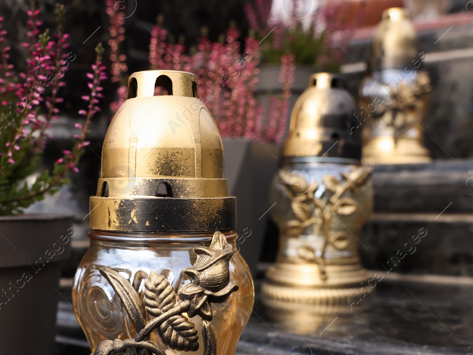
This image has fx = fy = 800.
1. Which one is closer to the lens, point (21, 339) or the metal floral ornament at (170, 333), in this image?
the metal floral ornament at (170, 333)
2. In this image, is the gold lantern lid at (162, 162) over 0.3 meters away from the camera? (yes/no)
yes
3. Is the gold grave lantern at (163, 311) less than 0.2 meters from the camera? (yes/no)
no
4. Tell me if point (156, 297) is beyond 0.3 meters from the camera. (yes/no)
yes
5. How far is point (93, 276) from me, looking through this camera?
0.443 meters
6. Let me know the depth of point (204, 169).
0.433 meters
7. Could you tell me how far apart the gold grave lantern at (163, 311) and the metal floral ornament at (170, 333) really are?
0.012 meters
